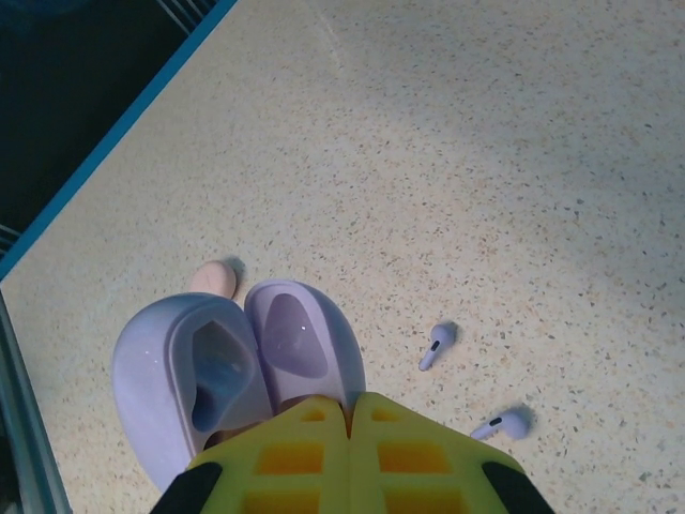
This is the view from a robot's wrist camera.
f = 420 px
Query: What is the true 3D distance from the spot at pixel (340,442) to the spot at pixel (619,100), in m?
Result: 0.34 metres.
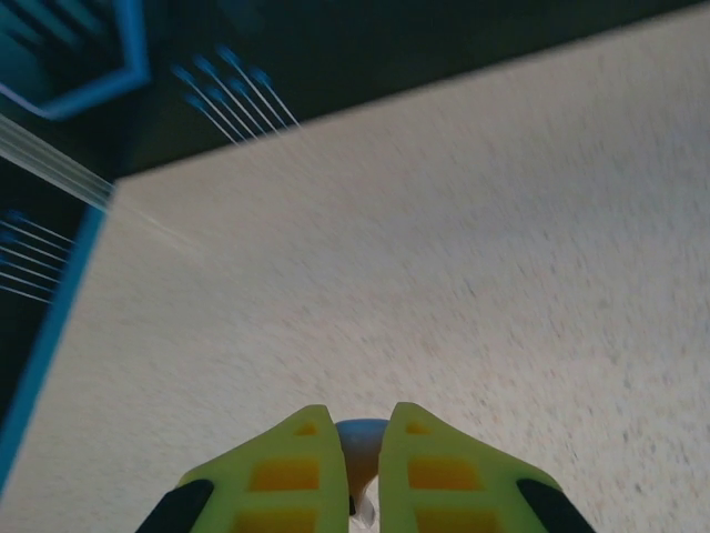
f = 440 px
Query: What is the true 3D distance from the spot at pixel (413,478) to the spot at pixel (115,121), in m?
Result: 0.71 metres.
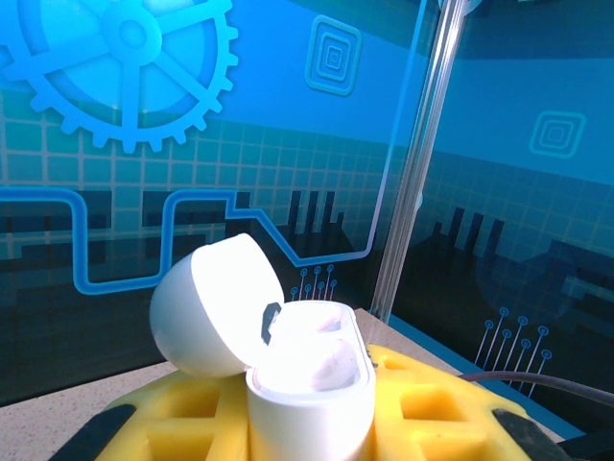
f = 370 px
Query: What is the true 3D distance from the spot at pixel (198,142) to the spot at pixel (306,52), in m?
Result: 0.24 metres.
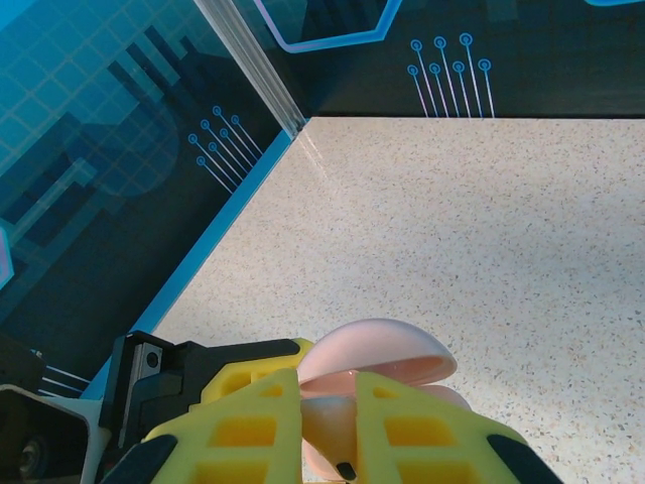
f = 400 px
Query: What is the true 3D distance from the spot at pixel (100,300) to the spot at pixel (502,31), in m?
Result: 0.72 metres.
